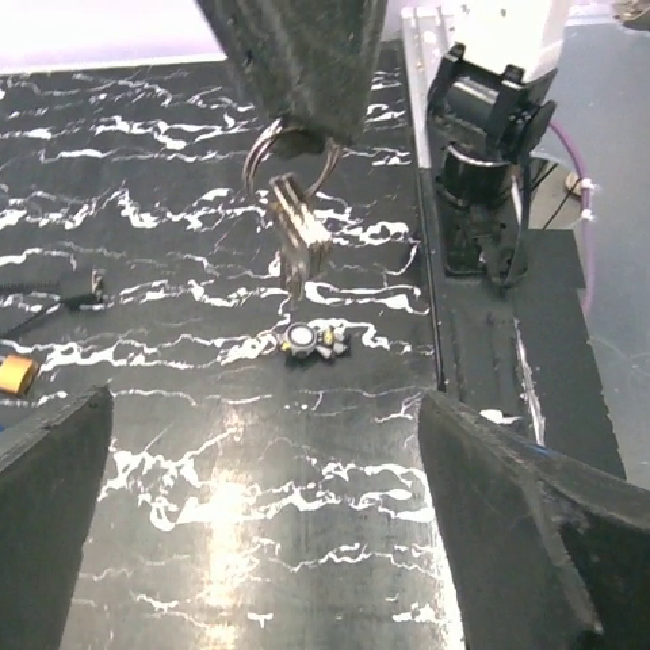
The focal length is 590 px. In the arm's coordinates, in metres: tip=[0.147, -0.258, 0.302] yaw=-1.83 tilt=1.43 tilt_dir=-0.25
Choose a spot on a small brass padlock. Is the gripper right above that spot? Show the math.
Small brass padlock: pixel (18, 371)
Where the gripper would land: (298, 579)
Offset right in the image ≈ -0.228 m
Offset up in the image ≈ 0.162 m
Image right, in the arm's axes = (cos(yaw), sin(yaw)) = (cos(-1.83), sin(-1.83)) = (-0.256, -0.967)
Image up, in the arm's axes = (-sin(yaw), cos(yaw)) = (0.967, -0.256)
Move = offset right × image right + offset up × image up = -0.228 × (-0.256, -0.967) + 0.162 × (0.967, -0.256) = (0.215, 0.179) m
Goal = tip + move = (0.147, -0.258) + (0.215, 0.179) = (0.362, -0.079) m
Length of the move = √(0.215² + 0.179²) = 0.280 m
Lined up (within 0.02 m)? 0.280 ≥ 0.02, so no
